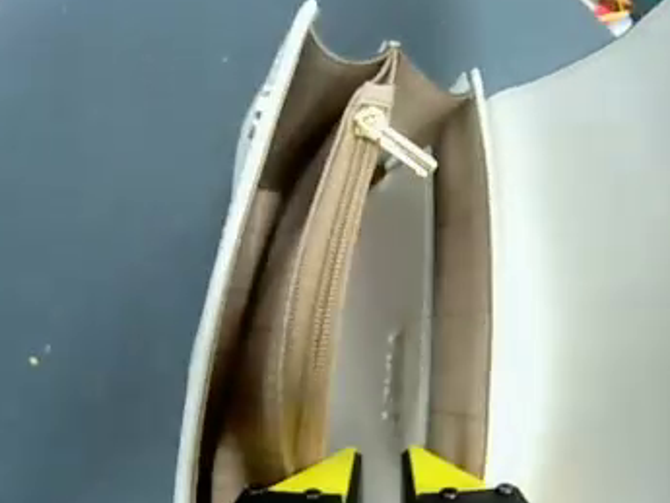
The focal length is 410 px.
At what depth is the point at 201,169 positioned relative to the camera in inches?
8.13

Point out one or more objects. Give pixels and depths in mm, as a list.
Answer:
- zipped inner pocket (313, 300): 97 mm

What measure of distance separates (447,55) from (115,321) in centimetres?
29.5

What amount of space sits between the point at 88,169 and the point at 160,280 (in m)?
0.071

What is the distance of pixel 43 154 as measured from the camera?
17.5cm

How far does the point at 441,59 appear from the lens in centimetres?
29.2

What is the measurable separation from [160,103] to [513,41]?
325 mm

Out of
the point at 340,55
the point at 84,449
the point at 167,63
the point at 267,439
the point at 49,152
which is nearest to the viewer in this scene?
the point at 267,439

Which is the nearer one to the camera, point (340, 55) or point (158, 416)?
point (158, 416)

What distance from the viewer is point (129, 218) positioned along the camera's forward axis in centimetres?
18.8

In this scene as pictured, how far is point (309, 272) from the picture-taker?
3.84 inches

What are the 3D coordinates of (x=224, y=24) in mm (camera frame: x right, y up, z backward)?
(-73, 145, -228)

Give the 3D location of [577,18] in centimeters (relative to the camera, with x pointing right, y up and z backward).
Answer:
(31.8, 33.6, -43.1)

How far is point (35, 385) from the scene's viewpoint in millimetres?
152

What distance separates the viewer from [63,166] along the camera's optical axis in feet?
0.585

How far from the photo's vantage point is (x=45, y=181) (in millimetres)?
173

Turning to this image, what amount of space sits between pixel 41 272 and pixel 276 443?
6.05 inches

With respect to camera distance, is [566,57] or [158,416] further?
[566,57]
